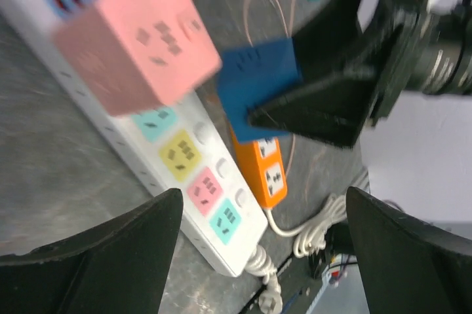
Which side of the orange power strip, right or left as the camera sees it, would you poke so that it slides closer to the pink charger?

Right

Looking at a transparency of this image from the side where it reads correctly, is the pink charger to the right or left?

Left

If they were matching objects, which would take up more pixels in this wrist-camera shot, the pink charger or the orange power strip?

The pink charger

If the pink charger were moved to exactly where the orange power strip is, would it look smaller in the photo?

Yes

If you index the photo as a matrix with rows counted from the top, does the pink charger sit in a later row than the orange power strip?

No

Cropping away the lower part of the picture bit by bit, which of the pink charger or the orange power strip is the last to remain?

The pink charger

